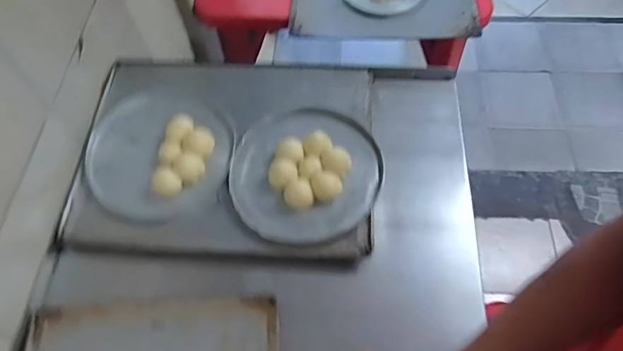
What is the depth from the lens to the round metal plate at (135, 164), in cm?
69.0
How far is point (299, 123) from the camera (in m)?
0.653
